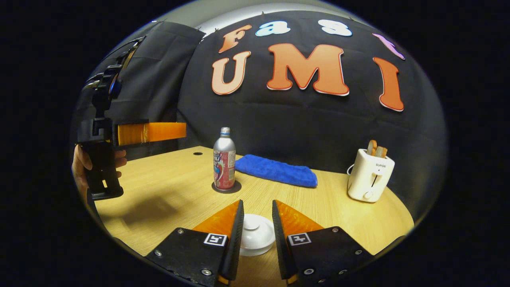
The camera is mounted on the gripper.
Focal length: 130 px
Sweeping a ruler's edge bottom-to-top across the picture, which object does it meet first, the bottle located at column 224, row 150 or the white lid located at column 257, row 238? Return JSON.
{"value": "the white lid"}
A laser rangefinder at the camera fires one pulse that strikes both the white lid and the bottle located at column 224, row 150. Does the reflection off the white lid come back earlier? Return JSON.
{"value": "yes"}
